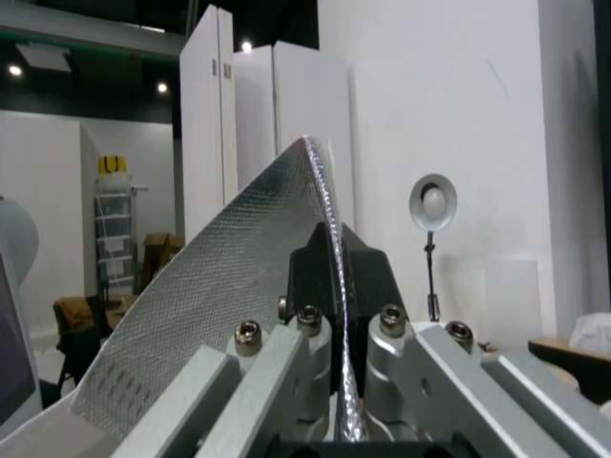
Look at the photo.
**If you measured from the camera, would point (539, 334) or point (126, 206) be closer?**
point (539, 334)

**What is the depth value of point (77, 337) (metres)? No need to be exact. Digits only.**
2.0

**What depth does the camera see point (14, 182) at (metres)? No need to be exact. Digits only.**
2.7

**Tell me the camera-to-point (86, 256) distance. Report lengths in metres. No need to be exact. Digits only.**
3.0

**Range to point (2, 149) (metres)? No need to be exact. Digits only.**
2.6

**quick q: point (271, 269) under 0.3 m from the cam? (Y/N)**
Y

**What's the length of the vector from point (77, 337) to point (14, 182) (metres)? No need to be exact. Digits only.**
1.4

